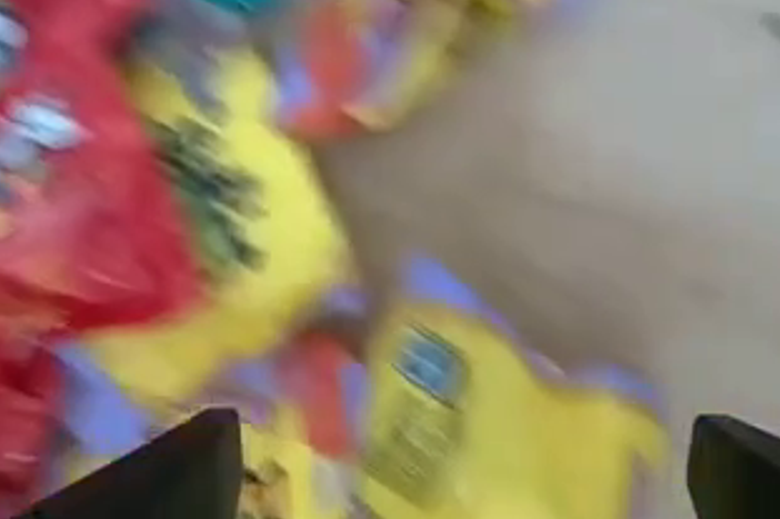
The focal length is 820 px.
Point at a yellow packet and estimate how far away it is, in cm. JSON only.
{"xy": [497, 457], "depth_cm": 15.5}
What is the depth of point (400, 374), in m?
0.154
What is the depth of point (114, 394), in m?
0.167
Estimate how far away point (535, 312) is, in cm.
17.3
